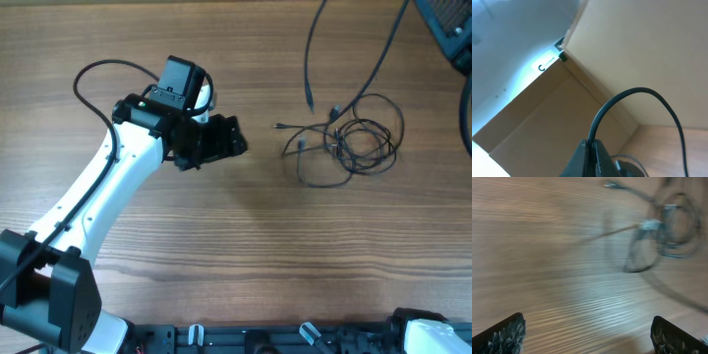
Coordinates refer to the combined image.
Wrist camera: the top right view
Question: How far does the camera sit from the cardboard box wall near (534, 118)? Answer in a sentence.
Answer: I'd estimate 993 mm.

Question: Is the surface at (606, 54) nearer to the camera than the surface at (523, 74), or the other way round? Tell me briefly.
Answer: The surface at (606, 54).

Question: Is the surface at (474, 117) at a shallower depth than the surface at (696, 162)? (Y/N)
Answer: N

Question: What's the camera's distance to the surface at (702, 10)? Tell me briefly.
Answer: Looks like 392 mm.

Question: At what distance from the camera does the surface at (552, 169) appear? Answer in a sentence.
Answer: Its depth is about 975 mm.

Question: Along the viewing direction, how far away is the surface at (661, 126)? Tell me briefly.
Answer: 954 mm or so.

